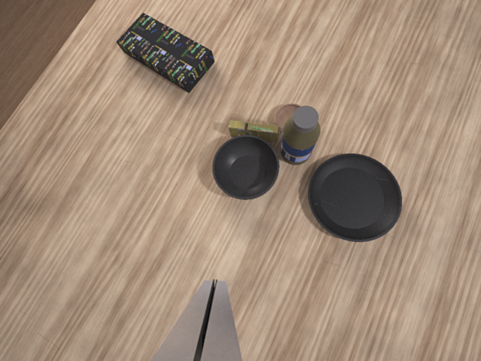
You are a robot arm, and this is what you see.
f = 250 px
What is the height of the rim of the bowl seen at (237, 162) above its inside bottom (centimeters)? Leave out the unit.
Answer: 3.1
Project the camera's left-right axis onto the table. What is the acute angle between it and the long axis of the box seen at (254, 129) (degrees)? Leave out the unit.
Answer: 10
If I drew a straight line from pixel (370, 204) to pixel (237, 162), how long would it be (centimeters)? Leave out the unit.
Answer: 21.1
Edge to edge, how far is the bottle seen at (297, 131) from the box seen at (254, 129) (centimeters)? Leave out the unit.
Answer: 0.9
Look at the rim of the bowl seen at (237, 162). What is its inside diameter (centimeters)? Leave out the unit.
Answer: 9.4
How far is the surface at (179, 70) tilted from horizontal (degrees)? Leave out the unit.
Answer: 0
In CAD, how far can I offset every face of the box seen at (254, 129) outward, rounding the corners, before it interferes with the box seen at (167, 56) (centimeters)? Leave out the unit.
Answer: 11.0
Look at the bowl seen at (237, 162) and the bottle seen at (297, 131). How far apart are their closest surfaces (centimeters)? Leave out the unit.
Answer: 1.2
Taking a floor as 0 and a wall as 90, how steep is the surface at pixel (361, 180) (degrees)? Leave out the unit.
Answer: 0
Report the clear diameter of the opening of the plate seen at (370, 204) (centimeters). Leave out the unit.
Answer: 12.5
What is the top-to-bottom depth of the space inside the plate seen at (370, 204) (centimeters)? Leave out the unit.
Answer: 1.2
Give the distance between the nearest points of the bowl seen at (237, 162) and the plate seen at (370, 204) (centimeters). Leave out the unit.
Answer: 5.0
